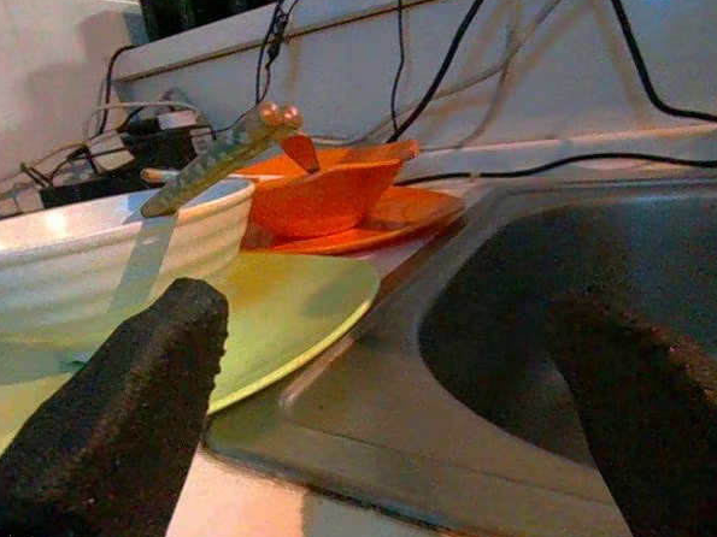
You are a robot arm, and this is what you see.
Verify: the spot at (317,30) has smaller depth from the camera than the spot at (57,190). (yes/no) no
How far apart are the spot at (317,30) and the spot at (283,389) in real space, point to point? approx 50 cm
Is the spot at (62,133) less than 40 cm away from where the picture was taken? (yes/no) no
